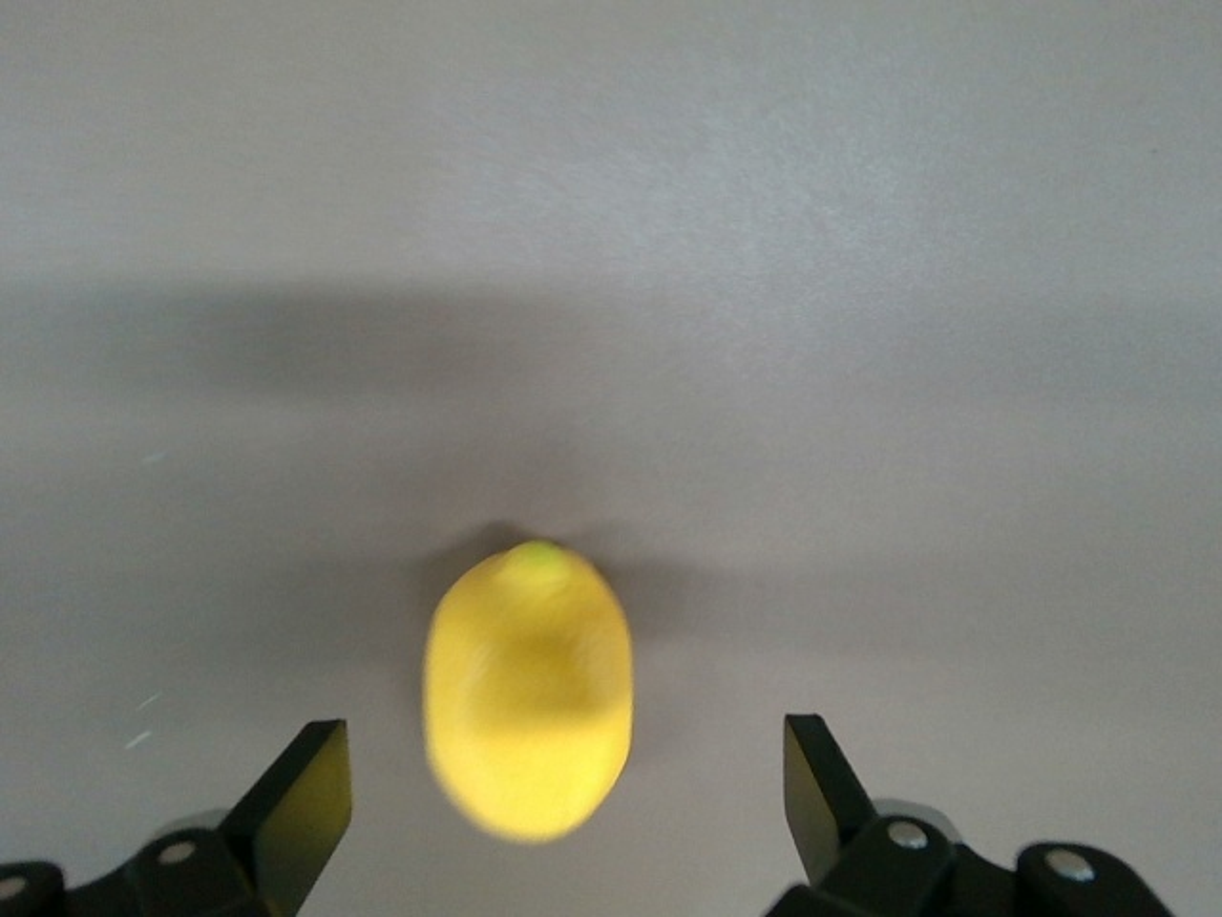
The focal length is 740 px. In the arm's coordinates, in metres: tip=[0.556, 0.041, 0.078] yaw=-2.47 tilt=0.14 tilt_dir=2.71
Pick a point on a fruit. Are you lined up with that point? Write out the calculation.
Fruit: at (566, 774)
Spot straight below the gripper: (565, 646)
Error right in the picture ~ -0.001 m
Error up in the picture ~ -0.036 m
Picture right, in the arm's axes = (cos(yaw), sin(yaw)) = (cos(-2.47), sin(-2.47)) = (-0.783, -0.622)
Picture up, in the arm's axes = (-sin(yaw), cos(yaw)) = (0.622, -0.783)
Move = error right * picture right + error up * picture up = -0.001 * (-0.783, -0.622) + (-0.036) * (0.622, -0.783) = (-0.022, 0.029) m
New position = tip + move = (0.556, 0.041) + (-0.022, 0.029) = (0.534, 0.070) m
Length of the move = sqrt((-0.022)**2 + 0.029**2) = 0.036 m
Lined up (within 0.02 m)? 0.036 >= 0.02, so no
